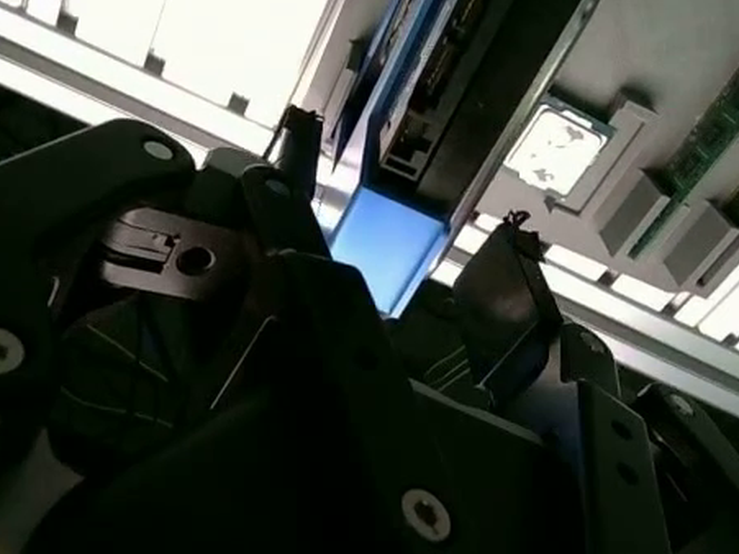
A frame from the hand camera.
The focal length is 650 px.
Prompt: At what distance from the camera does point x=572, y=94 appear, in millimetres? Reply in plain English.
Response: Looks like 267 mm.

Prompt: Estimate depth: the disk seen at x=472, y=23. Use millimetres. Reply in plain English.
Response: 116 mm.

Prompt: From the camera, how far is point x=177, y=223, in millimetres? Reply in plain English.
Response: It's roughly 97 mm from the lens.

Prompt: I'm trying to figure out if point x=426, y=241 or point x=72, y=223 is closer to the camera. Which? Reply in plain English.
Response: Point x=72, y=223 is the nearer one.

